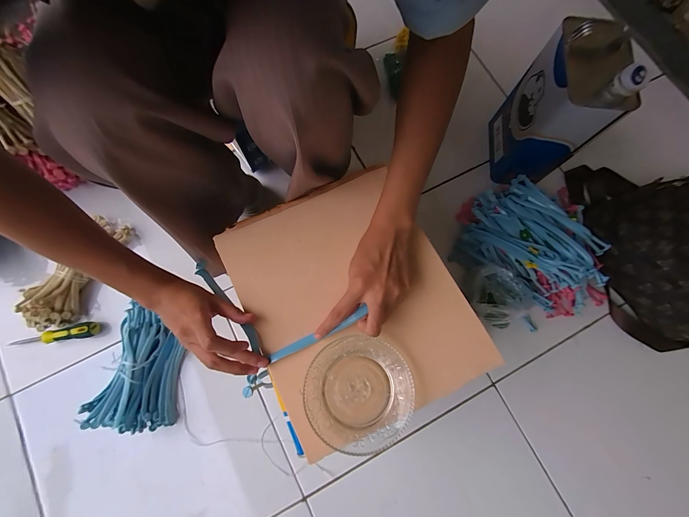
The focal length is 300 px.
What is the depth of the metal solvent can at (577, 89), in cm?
56.7
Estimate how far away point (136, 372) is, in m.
0.514
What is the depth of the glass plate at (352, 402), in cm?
32.7
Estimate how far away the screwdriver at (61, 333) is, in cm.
56.4
